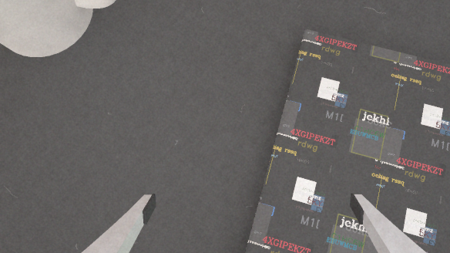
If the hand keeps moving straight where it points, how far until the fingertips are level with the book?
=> Along where the gripper points, the separation between its tips and the book is 0.072 m.
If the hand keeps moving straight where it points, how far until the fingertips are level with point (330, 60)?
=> Along where the gripper points, the separation between its tips and point (330, 60) is 0.103 m.
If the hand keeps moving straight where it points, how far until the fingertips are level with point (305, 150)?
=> Along where the gripper points, the separation between its tips and point (305, 150) is 0.073 m.
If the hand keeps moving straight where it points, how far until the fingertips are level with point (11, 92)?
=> Along where the gripper points, the separation between its tips and point (11, 92) is 0.107 m.
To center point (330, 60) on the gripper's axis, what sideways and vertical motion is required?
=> Pointing the fingers straight at point (330, 60) calls for a shift of 0.055 m right and 0.054 m up.
